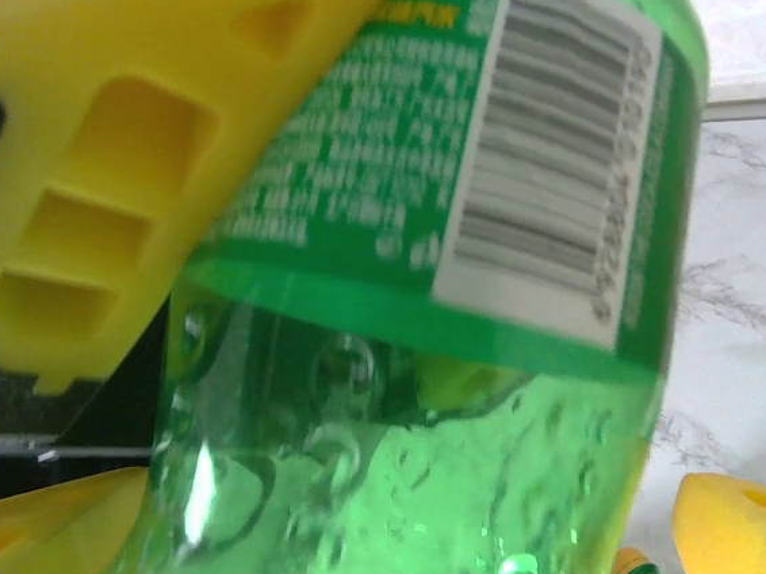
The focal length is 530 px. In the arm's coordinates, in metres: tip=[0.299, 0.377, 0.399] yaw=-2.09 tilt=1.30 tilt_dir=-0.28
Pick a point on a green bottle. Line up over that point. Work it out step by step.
Green bottle: at (512, 210)
Going straight down, the gripper lands: below the picture
Gap right in the picture ≈ 0.049 m
Gap up in the picture ≈ -0.005 m (measured parallel to the ground, though from here the point appears above the landing spot)
Picture right, in the arm's axes = (cos(yaw), sin(yaw)) = (cos(-2.09), sin(-2.09)) = (-0.496, -0.868)
Picture up, in the arm's axes = (-sin(yaw), cos(yaw)) = (0.868, -0.496)
Move = gap right * picture right + gap up * picture up = 0.049 * (-0.496, -0.868) + (-0.005) * (0.868, -0.496) = (-0.029, -0.040) m
Goal = tip + move = (0.299, 0.377) + (-0.029, -0.040) = (0.270, 0.337) m
Distance to move = sqrt((-0.029)^2 + (-0.040)^2) = 0.049 m
Lined up before the move (within 0.02 m)? 0.049 >= 0.02, so no
